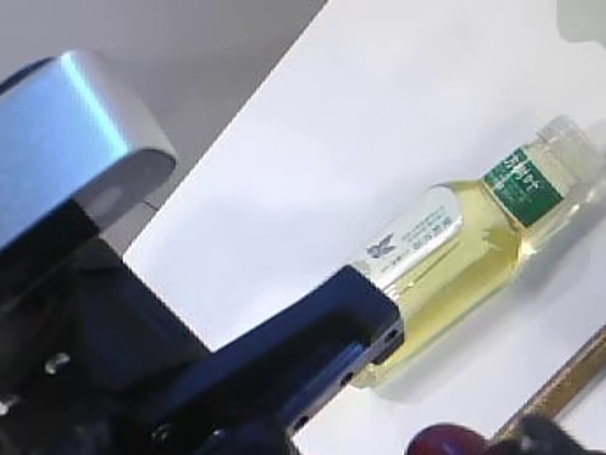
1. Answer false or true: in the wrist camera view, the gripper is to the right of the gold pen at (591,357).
False
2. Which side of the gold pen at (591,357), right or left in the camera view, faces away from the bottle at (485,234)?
Right
